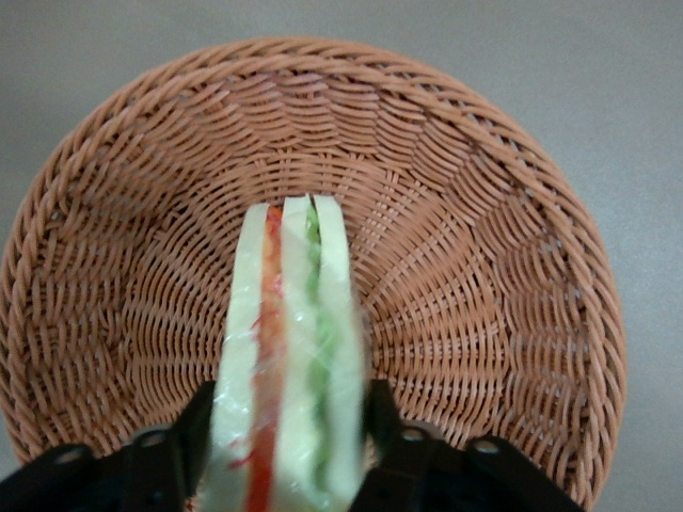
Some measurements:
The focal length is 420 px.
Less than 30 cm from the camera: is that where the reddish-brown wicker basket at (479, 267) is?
yes
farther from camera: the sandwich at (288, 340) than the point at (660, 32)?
no
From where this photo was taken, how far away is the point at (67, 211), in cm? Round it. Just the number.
20
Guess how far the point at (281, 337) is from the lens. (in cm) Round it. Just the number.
14
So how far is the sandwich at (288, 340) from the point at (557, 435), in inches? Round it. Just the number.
5
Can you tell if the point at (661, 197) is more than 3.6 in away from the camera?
yes
